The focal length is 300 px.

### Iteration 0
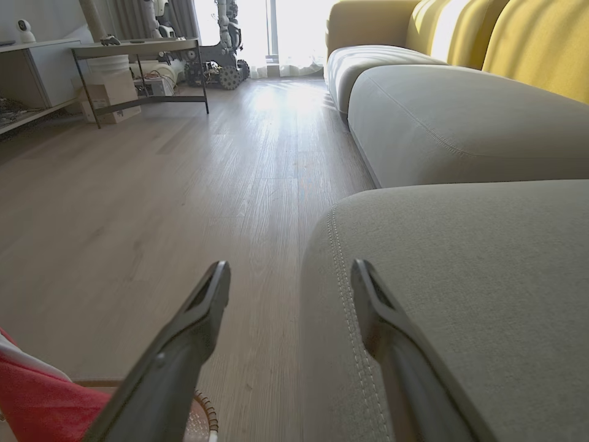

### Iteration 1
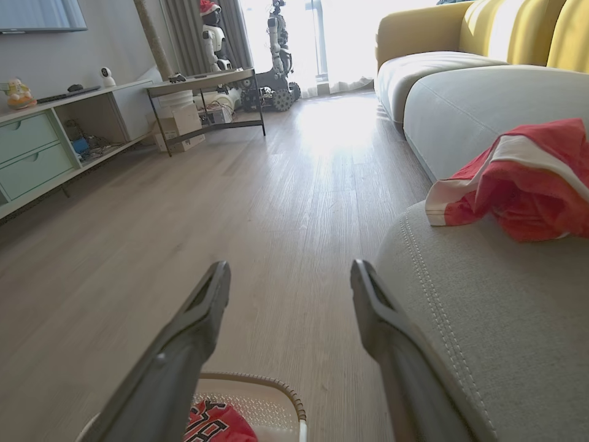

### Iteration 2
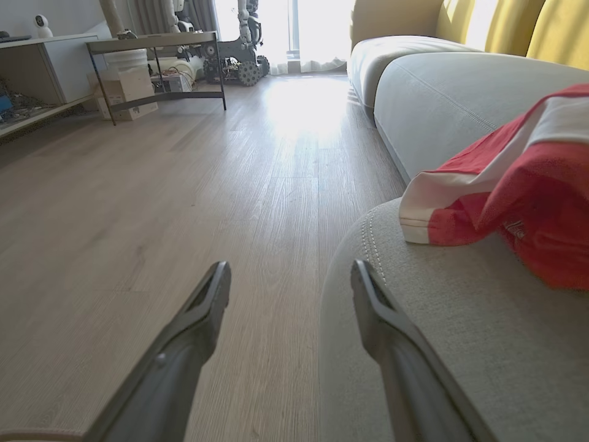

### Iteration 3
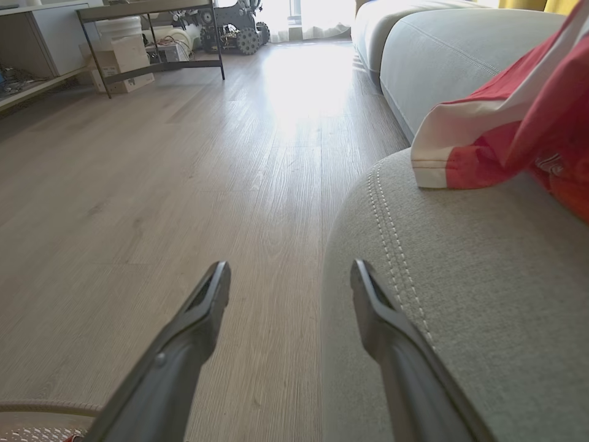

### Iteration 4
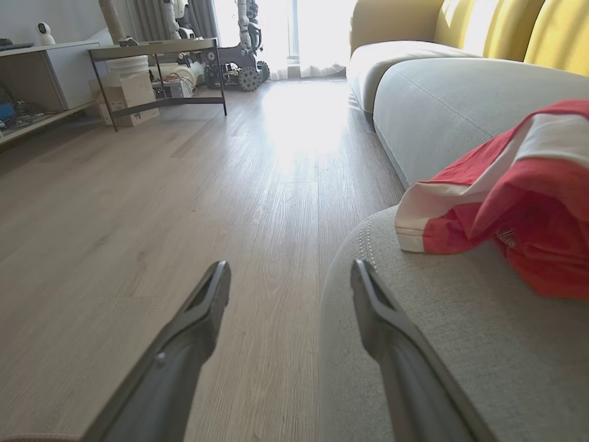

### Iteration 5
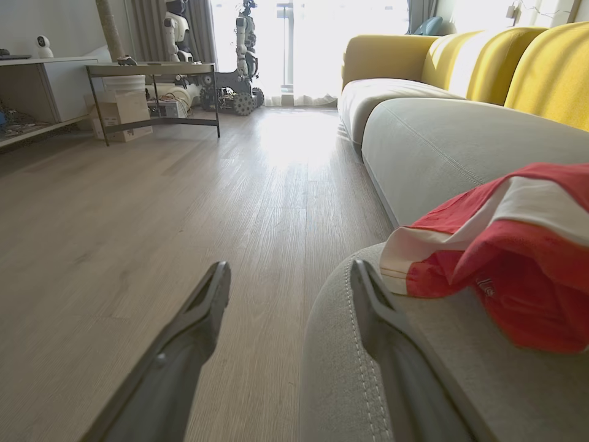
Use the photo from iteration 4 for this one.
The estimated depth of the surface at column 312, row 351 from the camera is 570 millimetres.
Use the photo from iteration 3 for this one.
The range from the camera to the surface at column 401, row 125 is 1026 millimetres.
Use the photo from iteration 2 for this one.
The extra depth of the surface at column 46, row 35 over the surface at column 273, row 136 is 243 millimetres.
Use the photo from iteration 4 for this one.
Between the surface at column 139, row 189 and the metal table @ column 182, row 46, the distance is 1050 millimetres.
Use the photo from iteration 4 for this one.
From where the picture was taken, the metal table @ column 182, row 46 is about 1763 millimetres away.
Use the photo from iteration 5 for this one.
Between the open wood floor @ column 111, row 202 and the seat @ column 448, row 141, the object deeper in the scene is the open wood floor.
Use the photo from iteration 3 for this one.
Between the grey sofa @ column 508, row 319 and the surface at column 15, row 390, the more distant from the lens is the surface at column 15, row 390.
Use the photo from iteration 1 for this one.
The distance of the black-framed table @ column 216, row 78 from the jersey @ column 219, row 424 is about 1962 millimetres.
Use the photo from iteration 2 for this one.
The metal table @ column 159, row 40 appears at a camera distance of 1707 millimetres.
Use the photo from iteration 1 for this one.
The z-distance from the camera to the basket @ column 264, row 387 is 436 millimetres.
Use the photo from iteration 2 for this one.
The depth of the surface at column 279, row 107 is 2073 millimetres.
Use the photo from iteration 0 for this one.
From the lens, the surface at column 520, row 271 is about 267 millimetres away.
